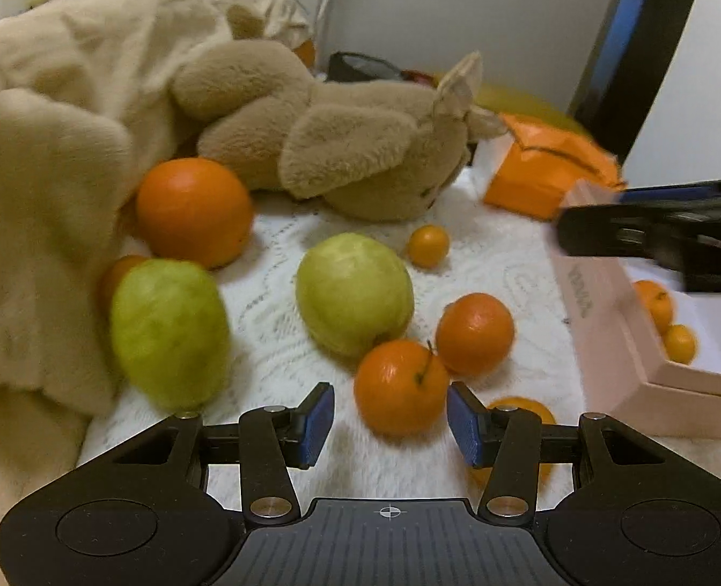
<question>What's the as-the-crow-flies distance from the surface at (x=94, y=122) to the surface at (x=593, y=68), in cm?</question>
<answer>In the real scene, the surface at (x=94, y=122) and the surface at (x=593, y=68) are separated by 208.2cm, point to point.</answer>
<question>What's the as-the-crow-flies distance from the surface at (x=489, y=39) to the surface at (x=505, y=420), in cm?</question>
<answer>In the real scene, the surface at (x=489, y=39) and the surface at (x=505, y=420) are separated by 185.9cm, point to point.</answer>
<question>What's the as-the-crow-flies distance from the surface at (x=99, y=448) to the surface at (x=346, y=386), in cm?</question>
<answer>In the real scene, the surface at (x=99, y=448) and the surface at (x=346, y=386) are separated by 13.0cm, point to point.</answer>
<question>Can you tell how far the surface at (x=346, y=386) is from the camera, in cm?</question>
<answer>The surface at (x=346, y=386) has a depth from the camera of 19.8cm.</answer>
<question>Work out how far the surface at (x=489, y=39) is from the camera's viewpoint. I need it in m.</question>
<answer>The distance from the camera to the surface at (x=489, y=39) is 1.455m.</answer>
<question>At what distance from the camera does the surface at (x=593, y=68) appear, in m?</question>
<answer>The estimated depth of the surface at (x=593, y=68) from the camera is 1.477m.</answer>
